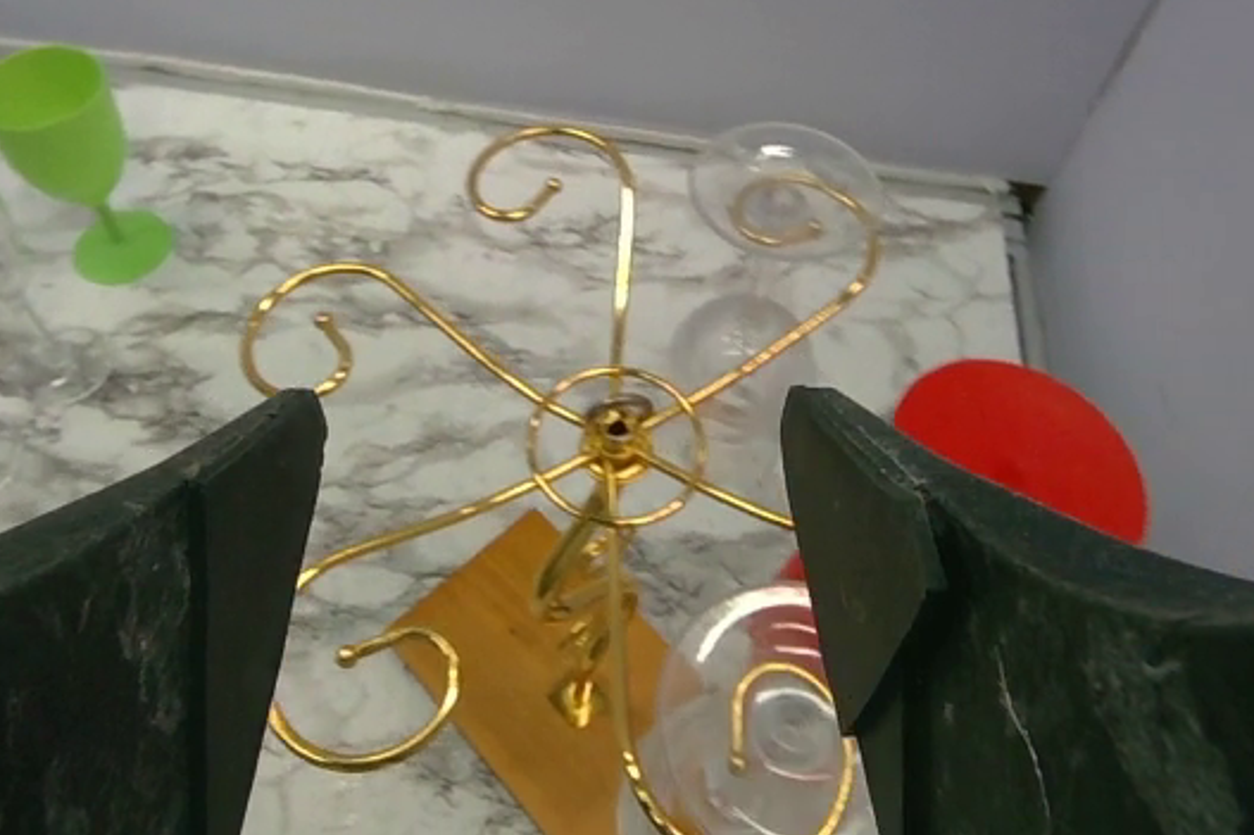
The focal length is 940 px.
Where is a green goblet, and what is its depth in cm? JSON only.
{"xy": [44, 103], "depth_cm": 63.0}
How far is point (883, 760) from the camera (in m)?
0.102
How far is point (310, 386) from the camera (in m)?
0.670
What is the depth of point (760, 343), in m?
0.404
